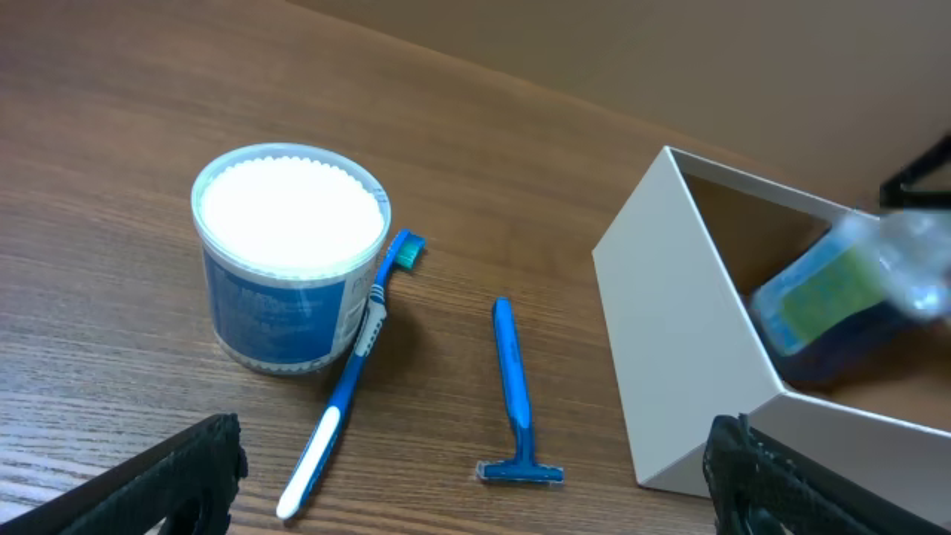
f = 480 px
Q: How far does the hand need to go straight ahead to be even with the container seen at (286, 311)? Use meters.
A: Approximately 0.098 m
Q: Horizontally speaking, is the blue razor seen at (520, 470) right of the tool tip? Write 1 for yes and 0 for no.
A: 1
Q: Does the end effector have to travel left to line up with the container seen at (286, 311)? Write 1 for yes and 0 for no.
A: 1
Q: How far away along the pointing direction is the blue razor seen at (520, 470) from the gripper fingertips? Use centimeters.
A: Approximately 9.6 cm
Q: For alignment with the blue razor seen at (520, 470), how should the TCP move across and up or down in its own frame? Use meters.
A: Right 0.022 m, then down 0.118 m
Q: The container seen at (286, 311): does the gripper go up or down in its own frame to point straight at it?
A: Down
